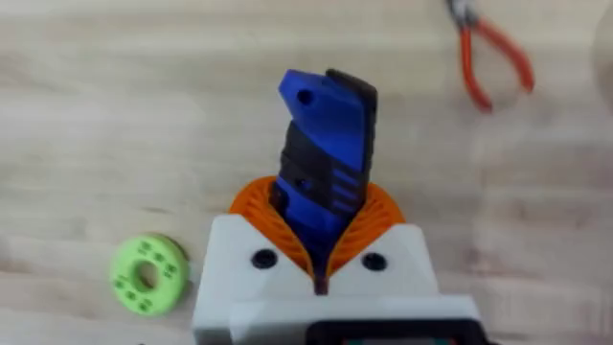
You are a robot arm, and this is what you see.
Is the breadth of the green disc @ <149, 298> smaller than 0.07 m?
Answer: No.
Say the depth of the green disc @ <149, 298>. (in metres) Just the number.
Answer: 0.40
